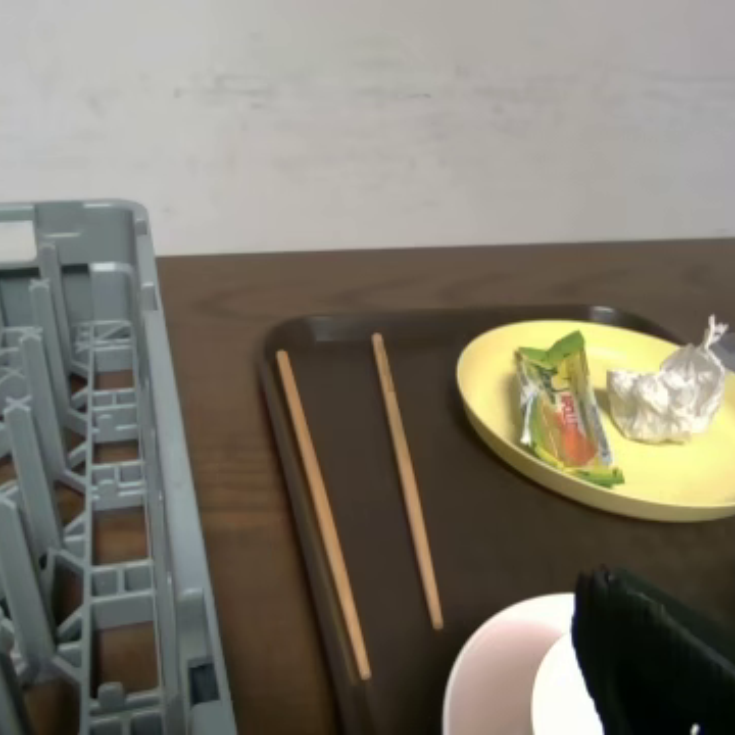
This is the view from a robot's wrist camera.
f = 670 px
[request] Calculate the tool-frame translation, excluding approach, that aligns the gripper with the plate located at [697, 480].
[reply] Right by 226 millimeters / down by 135 millimeters.
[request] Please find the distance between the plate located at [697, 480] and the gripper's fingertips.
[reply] 341 millimeters.
